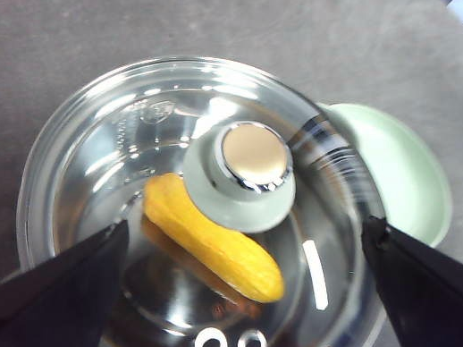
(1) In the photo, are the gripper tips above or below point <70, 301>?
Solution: above
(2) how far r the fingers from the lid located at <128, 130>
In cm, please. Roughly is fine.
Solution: 20
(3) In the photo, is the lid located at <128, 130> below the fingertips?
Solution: no
